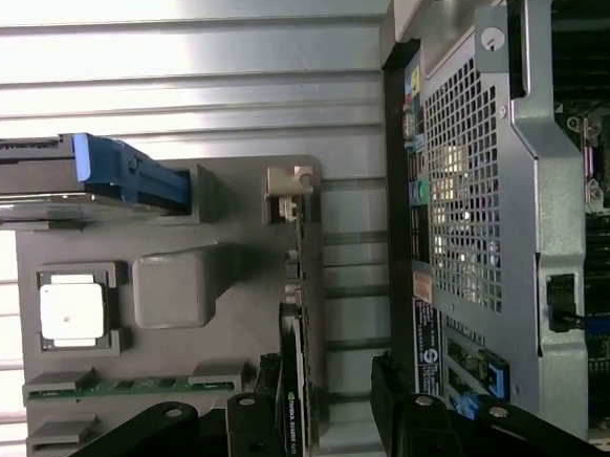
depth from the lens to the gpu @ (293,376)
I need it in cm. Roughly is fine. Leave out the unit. 22
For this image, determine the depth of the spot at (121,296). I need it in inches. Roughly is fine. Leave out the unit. 12
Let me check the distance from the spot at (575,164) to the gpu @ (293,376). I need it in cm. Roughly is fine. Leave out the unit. 16
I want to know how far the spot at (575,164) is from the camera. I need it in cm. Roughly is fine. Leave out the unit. 14
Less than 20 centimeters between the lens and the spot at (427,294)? No
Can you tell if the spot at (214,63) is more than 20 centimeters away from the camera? Yes
